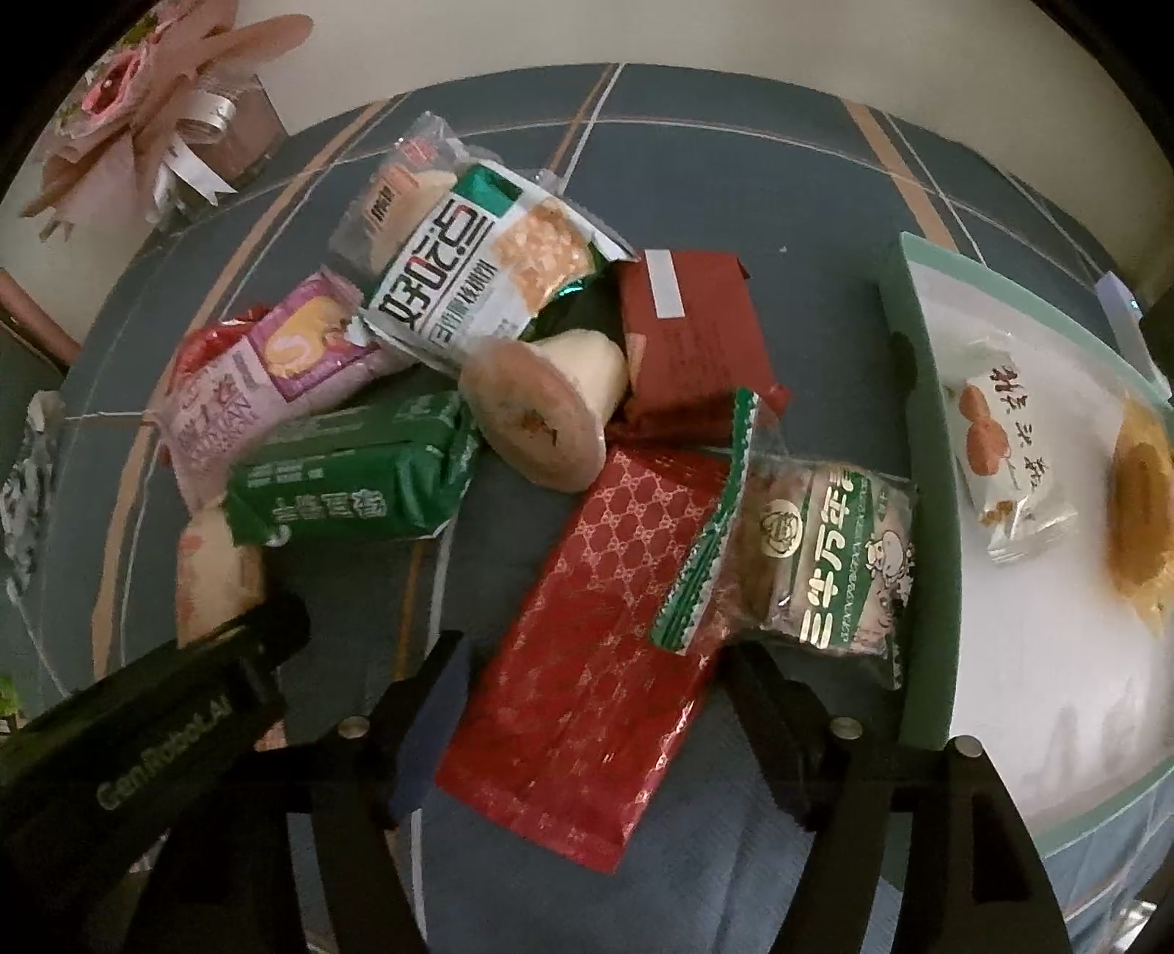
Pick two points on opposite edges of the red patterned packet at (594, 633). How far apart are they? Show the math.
True span ≈ 4.4 cm
Endpoints: (528, 598), (705, 692)
Span in pixels = √((705 − 528)² + (692 − 598)²) = 200 px
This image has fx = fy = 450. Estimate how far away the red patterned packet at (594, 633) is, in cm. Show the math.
Depth = focal length × true span ÷ span in pixels = 450 × 4.4 ÷ 200 = 9.9 cm
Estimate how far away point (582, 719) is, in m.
0.088
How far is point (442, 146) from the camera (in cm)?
9.1
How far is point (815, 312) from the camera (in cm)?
12.0
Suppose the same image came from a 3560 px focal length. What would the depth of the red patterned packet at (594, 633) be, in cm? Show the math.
Depth = focal length × true span ÷ span in pixels = 3560 × 4.4 ÷ 200 = 78.3 cm
